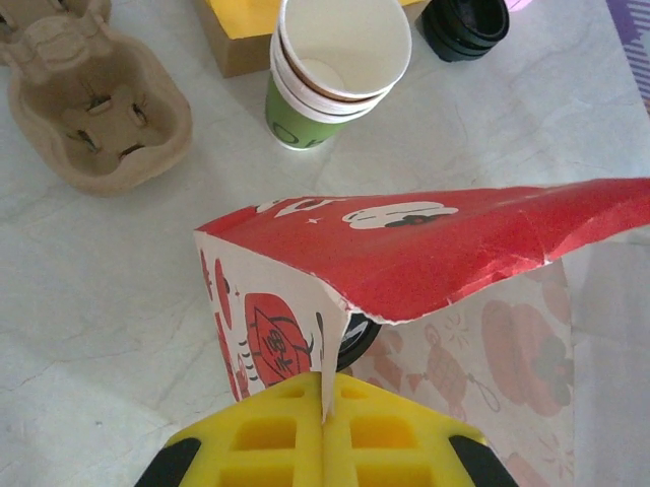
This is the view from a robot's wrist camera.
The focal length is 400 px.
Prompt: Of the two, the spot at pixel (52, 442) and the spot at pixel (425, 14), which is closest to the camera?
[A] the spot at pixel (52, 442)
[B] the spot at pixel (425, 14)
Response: [A]

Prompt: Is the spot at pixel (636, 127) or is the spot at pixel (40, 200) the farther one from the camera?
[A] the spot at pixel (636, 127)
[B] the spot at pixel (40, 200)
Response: [A]

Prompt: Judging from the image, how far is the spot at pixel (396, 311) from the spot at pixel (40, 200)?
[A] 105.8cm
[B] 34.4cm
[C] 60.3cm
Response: [B]

